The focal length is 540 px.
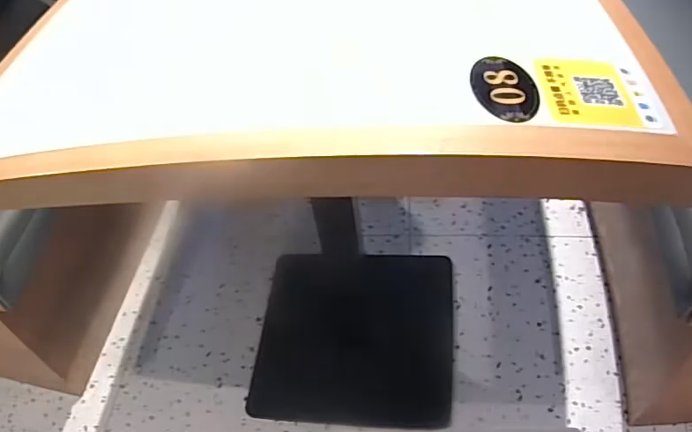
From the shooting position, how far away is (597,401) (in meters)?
0.903

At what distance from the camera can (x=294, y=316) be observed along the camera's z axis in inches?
43.26

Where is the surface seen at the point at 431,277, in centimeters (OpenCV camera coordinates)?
(18.1, 12.4, 112.9)

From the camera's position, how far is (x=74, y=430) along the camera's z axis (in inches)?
36.97

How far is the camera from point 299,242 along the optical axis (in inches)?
49.17

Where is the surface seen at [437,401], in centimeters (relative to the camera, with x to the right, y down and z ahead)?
(17.8, 32.6, 93.8)

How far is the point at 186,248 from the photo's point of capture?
4.045ft

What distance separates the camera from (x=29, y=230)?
0.779 metres

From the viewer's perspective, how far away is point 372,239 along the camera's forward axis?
1.200 m

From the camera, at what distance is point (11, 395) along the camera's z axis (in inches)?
38.89

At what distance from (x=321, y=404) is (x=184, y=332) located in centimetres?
34.0

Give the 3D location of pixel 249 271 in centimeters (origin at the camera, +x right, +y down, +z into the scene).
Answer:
(-21.3, 12.2, 118.5)

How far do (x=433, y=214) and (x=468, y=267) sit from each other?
16.5 cm

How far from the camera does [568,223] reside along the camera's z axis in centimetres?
116.4

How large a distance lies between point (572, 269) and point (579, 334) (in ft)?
0.499
